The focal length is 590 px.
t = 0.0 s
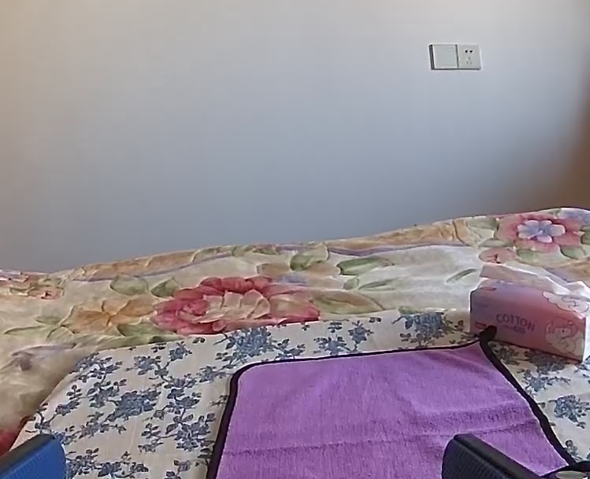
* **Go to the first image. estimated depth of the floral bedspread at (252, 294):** 96.4 centimeters
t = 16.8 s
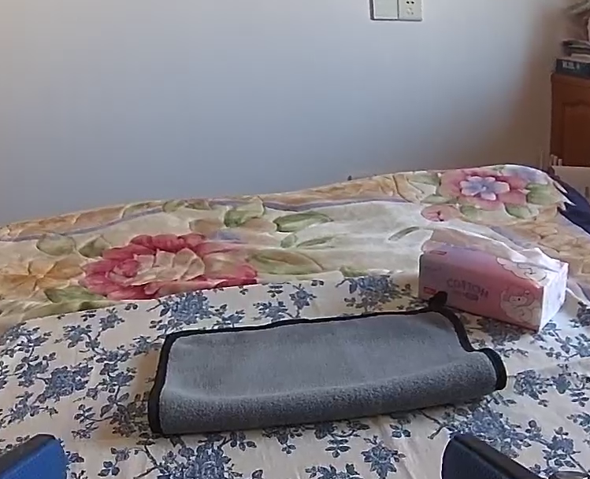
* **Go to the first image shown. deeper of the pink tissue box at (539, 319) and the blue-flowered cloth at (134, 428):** the pink tissue box
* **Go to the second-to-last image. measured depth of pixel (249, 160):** 189.7 centimeters
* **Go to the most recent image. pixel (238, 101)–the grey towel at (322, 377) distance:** 143.5 centimeters
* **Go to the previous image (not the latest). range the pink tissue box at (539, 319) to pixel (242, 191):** 140.0 centimeters
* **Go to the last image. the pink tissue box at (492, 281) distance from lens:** 60.6 centimeters
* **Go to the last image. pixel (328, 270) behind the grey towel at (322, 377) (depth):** 33.7 centimeters
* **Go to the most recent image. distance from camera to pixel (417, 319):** 60.4 centimeters
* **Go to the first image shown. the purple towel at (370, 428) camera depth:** 48.9 centimeters
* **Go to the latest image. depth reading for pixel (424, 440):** 42.3 centimeters
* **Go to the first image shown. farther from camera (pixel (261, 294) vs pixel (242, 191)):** pixel (242, 191)
